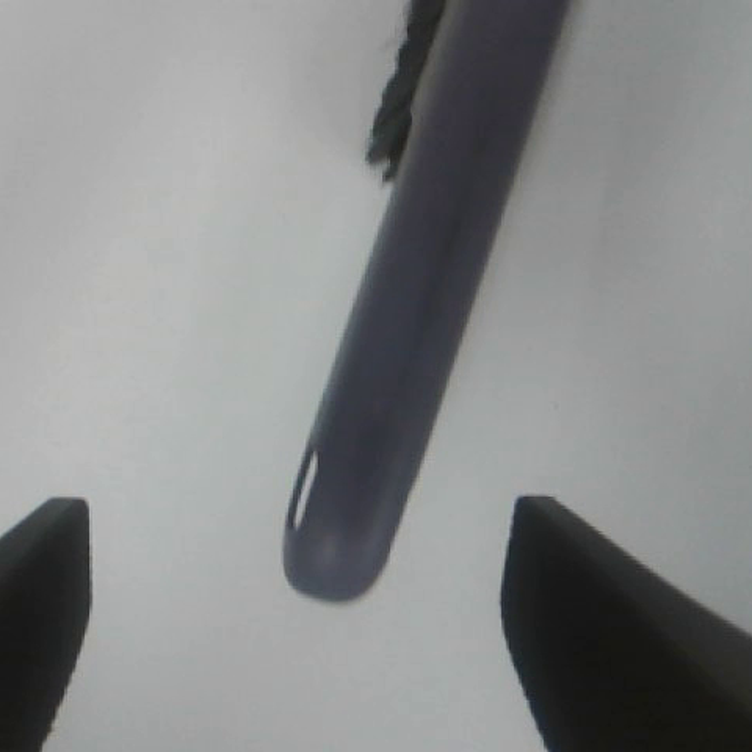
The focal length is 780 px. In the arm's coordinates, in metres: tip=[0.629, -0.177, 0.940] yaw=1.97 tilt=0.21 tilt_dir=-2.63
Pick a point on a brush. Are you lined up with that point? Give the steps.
Brush: at (459, 101)
Going straight down, the gripper lands at: (297, 347)
Error right in the picture ~ 0.046 m
Error up in the picture ~ 0.085 m
Picture right, in the arm's axes = (cos(yaw), sin(yaw)) = (cos(1.97), sin(1.97)) = (-0.389, 0.921)
Picture up, in the arm's axes = (-sin(yaw), cos(yaw)) = (-0.921, -0.389)
Move = error right * picture right + error up * picture up = 0.046 * (-0.389, 0.921) + 0.085 * (-0.921, -0.389) = (-0.096, 0.009) m
Target = tip + move = (0.629, -0.177) + (-0.096, 0.009) = (0.533, -0.168) m
Distance to move = sqrt((-0.096)**2 + 0.009**2) = 0.096 m
Lined up (within 0.02 m)? 0.096 >= 0.02, so no
